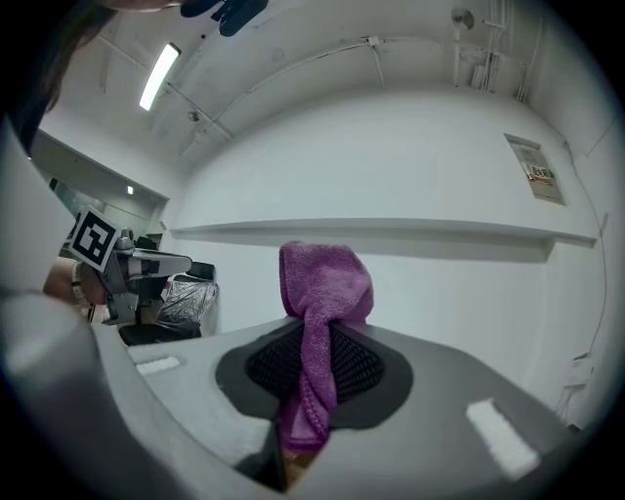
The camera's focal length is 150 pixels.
Can you tell me which is farther away, the point at (280, 227) or the point at (337, 304)? Answer in a sentence.
Answer: Out of the point at (280, 227) and the point at (337, 304), the one further from the camera is the point at (280, 227).
What's the camera's distance to the point at (401, 259)? Answer in a sentence.
Answer: The range from the camera to the point at (401, 259) is 65.0 cm.
The point at (202, 278) is how far from the camera? Answer in a sentence.
Answer: The image puts the point at (202, 278) at a depth of 122.6 cm.
the depth at the point at (289, 202)? Answer in a sentence.
Answer: The depth of the point at (289, 202) is 84.6 cm.
If you stretched a string from the point at (286, 294) straight to the point at (202, 278), how long would it be? Answer in a sentence.
Answer: A string stretched from the point at (286, 294) to the point at (202, 278) would measure 159.7 cm.
How far away from the viewer does the point at (286, 294) sit? Answer in a sentence.
Answer: The camera is separated from the point at (286, 294) by 10.8 cm.
How far back from the lens is the point at (437, 225)? Answer in a sentence.
Answer: The depth at the point at (437, 225) is 53.0 cm.
For the log: distance between the point at (337, 304) and the point at (280, 227)? Answer in a sentence.
Answer: A straight line from the point at (337, 304) to the point at (280, 227) would be 92.2 cm long.
